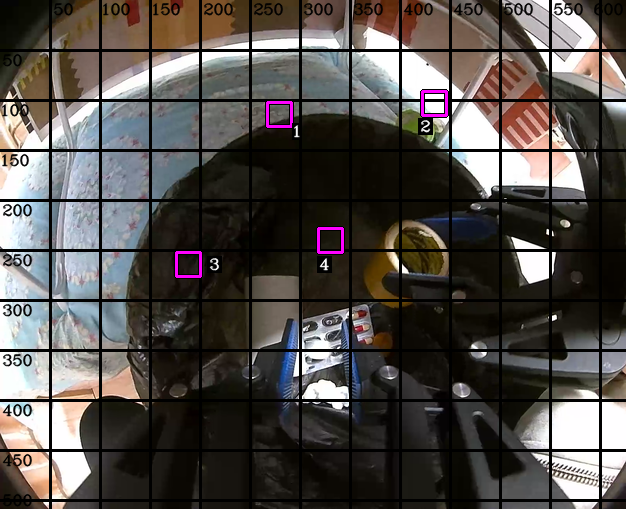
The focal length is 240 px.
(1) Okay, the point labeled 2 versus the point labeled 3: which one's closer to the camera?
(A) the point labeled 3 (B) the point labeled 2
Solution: (A)
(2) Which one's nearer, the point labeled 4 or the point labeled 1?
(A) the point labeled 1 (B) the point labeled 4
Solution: (B)
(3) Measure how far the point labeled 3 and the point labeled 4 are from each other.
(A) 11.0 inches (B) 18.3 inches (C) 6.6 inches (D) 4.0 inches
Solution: (C)
